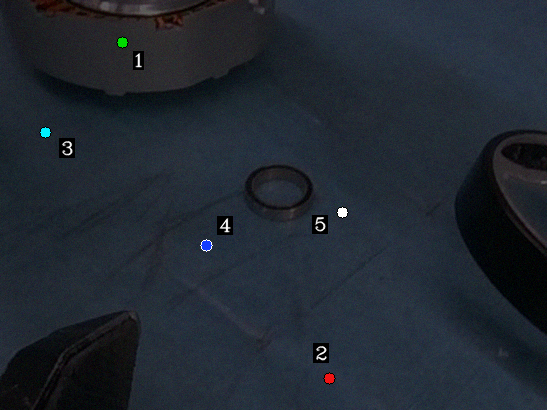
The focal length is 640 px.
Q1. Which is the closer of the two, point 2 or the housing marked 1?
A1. point 2

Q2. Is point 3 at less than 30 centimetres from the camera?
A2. yes

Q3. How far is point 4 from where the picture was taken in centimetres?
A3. approx. 17.7 centimetres

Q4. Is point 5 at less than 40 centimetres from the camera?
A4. yes

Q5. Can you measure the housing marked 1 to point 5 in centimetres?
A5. approx. 8.2 centimetres

